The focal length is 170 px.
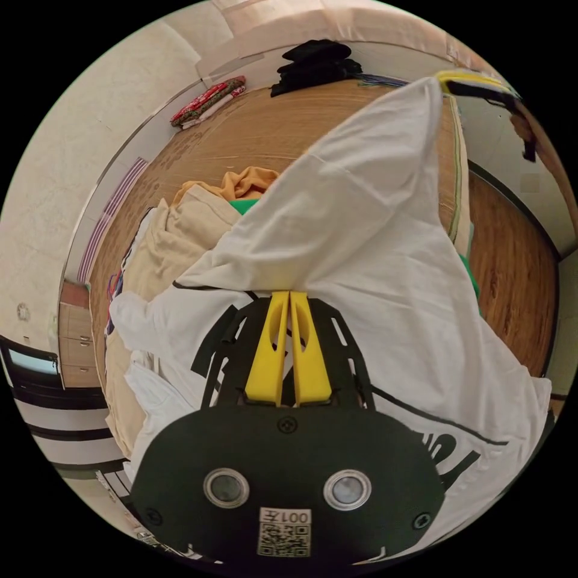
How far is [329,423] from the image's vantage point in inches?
1.79

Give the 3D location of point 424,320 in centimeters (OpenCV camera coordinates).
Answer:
(9.0, 1.8, 9.3)

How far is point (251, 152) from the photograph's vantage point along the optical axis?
33.1cm

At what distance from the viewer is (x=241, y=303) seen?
13.5cm

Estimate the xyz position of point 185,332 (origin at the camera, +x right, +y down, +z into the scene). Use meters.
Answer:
(-0.098, 0.035, 0.133)

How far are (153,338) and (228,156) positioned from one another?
1.625 ft

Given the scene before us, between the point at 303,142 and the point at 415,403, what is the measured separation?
45.5 centimetres

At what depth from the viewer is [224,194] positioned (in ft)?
0.697

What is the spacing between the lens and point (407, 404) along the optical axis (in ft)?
0.271

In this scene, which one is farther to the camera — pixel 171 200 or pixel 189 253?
pixel 171 200

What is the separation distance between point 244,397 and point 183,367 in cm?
12.3

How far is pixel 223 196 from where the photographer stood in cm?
21.4

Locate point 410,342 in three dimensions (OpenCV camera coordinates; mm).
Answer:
(78, 33, 93)

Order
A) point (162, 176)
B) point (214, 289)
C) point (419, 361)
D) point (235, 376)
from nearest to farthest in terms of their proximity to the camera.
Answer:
point (235, 376) → point (419, 361) → point (214, 289) → point (162, 176)

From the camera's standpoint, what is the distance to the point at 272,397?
0.196 ft

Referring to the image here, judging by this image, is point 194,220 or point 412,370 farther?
point 194,220

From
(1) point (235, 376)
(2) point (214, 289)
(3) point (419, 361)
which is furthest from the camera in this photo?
(2) point (214, 289)

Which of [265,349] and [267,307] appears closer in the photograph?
[265,349]

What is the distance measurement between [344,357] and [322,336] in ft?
0.053

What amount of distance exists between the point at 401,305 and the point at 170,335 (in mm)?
193

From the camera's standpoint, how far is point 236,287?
13.2 centimetres

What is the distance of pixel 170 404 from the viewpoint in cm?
14.6

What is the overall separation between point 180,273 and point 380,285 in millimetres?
193
